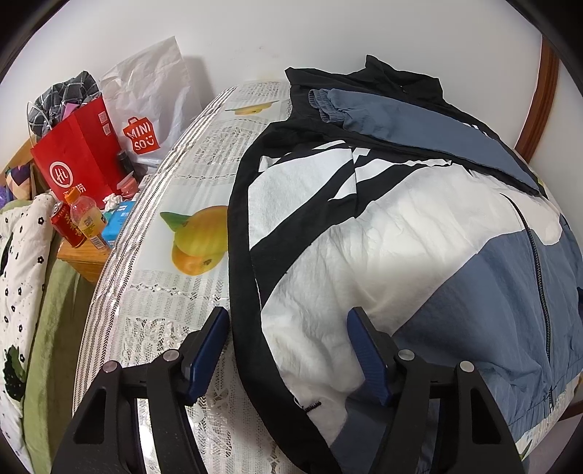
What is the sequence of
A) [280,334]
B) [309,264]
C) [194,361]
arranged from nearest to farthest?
[194,361] → [280,334] → [309,264]

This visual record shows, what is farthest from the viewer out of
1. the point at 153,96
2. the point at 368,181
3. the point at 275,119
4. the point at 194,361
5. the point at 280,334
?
the point at 153,96

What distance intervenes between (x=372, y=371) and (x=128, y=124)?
0.575m

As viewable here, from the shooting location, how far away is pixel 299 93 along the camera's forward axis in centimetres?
29.1

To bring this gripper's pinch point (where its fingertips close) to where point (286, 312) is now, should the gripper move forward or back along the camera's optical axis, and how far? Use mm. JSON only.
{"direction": "back", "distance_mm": 25}

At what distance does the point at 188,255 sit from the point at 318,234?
0.087 meters

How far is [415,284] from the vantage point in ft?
0.408

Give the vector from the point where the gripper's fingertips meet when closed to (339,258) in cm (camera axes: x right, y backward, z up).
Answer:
(3.1, -0.2, 3.1)

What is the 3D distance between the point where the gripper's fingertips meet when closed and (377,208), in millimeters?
102

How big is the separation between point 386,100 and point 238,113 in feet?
0.790

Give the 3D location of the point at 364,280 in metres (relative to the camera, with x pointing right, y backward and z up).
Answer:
(0.045, -0.126, -0.017)

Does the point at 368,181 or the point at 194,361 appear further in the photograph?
the point at 368,181

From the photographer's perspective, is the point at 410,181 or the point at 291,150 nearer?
the point at 410,181

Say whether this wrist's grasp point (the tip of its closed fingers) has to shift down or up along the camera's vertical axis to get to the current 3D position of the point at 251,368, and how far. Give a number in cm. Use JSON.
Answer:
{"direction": "down", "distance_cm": 1.9}

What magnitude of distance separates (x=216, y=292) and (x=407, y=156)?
0.794ft

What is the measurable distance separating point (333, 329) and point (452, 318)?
3.07 inches

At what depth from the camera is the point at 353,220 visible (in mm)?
153

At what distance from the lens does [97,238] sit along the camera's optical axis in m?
0.304

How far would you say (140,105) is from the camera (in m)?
0.309

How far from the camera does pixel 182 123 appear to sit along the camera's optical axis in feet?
1.286

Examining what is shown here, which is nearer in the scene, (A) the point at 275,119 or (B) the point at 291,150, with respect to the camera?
(B) the point at 291,150

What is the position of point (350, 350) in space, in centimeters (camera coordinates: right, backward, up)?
(3.1, -10.1, -4.9)

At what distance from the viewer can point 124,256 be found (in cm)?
14.4

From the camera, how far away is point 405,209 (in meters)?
0.163

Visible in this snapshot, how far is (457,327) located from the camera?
103mm

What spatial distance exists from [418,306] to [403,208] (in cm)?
8.4

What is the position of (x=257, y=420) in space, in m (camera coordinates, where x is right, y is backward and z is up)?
(-0.015, -0.088, -0.083)
